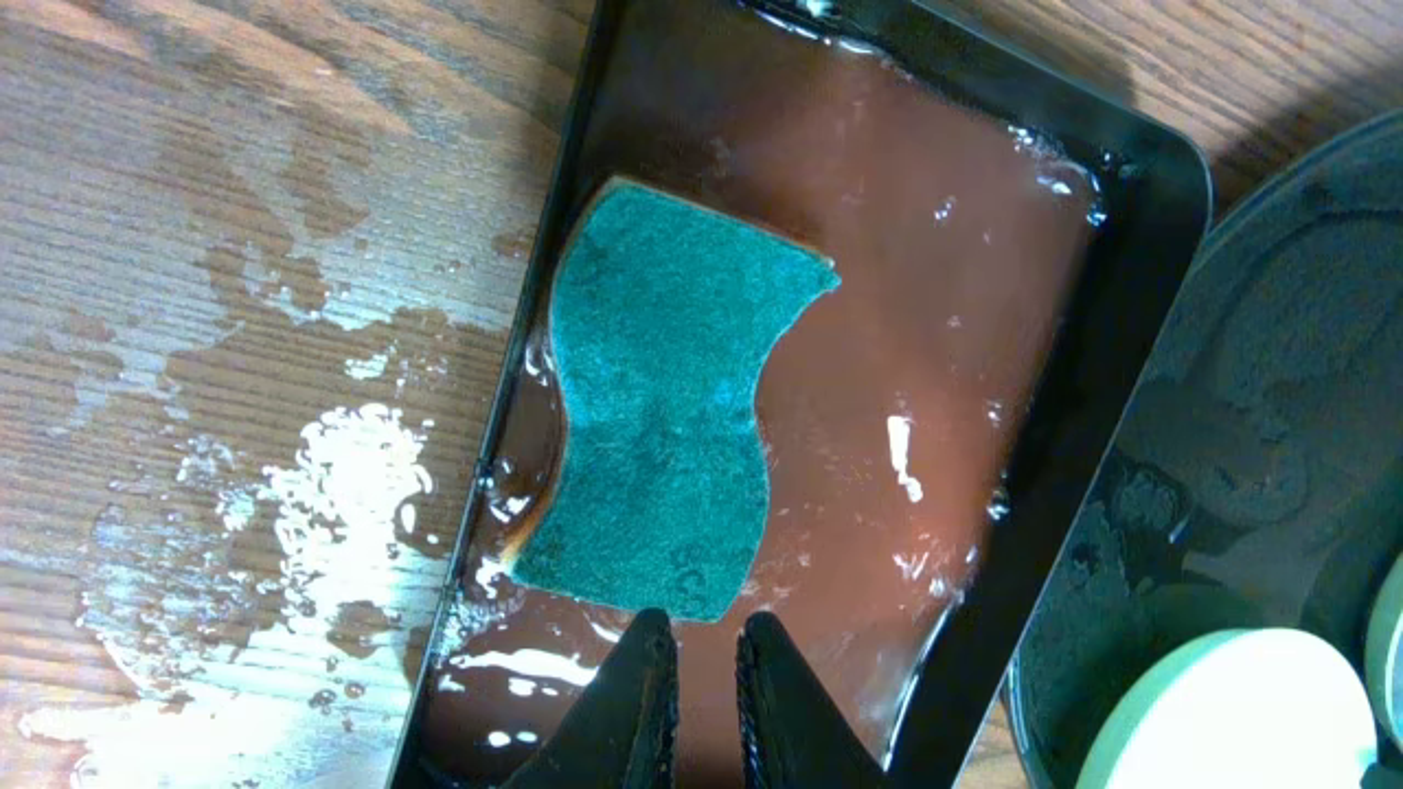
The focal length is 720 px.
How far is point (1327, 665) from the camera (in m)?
0.322
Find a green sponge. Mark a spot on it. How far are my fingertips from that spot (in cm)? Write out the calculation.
Where the fingertips would meet: at (700, 647), depth ~ 9.5 cm
Green sponge: at (685, 288), depth ~ 18.8 cm
Ahead = object depth - fingertip depth = 18.8 - 9.5 = 9.3 cm
Right of the fingertips ~ -0.5 cm
Down from the fingertips ~ -6.2 cm
Straight-line distance = sqrt(ahead**2 + right**2 + down**2) = sqrt(9.3**2 + (-0.5)**2 + (-6.2)**2) = 11.2 cm
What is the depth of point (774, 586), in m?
0.250
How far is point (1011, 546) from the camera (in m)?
0.249
